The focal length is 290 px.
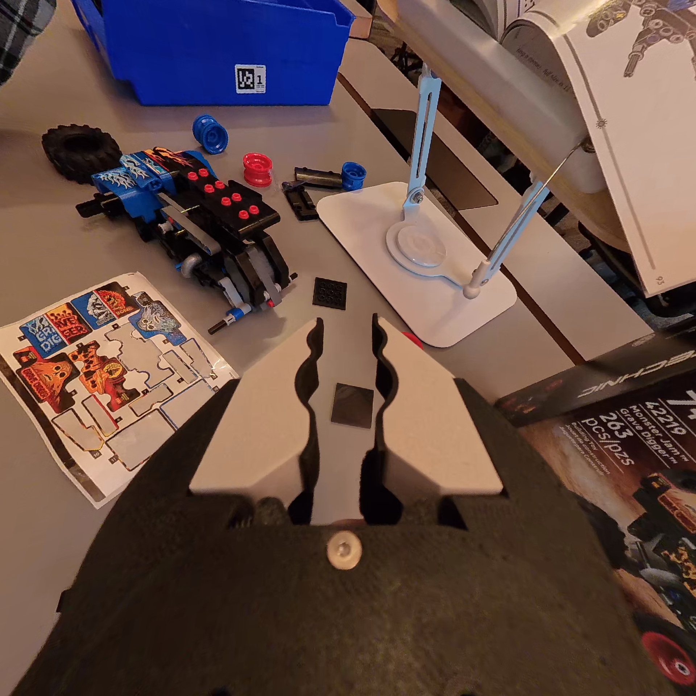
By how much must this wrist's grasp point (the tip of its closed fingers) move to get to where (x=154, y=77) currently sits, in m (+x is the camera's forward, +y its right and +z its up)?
(0.174, -0.217, 0.287)

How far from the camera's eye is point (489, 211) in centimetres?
43.1

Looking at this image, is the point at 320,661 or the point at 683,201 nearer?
the point at 320,661

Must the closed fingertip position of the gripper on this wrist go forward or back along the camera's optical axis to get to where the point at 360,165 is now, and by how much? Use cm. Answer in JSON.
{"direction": "forward", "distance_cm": 21.6}

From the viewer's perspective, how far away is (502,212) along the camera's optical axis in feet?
1.442

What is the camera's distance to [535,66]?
6.12 inches

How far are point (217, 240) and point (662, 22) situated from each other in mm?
246

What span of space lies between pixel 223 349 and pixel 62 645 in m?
0.201

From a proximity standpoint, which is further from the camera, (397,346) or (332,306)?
(332,306)

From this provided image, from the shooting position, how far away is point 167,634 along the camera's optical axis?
0.041m

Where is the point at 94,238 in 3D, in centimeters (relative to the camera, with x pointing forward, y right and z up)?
(24.8, -21.5, 9.3)

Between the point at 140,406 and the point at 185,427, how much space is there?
0.154 m

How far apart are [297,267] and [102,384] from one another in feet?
0.592

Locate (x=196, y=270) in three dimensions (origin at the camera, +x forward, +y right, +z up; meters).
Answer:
(0.238, -0.124, 0.063)

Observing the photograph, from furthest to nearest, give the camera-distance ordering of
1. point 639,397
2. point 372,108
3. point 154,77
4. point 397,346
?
point 372,108 > point 154,77 > point 639,397 > point 397,346

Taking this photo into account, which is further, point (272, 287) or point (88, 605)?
point (272, 287)

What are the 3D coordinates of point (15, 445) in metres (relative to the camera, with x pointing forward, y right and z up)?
(0.170, -0.194, -0.057)

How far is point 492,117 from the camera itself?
18.8cm

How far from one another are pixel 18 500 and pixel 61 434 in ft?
0.118

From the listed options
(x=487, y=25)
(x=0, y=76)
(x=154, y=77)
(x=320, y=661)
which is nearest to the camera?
(x=320, y=661)

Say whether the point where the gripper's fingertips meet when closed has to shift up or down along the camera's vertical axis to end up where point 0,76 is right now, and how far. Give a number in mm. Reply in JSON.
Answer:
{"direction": "up", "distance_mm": 198}

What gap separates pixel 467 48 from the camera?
7.01 inches

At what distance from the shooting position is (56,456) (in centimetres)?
16.9

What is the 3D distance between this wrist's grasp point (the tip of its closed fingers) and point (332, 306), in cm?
12.6

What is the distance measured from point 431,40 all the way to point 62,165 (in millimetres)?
317

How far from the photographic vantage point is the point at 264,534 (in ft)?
0.168

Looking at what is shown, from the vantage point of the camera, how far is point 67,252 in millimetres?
236
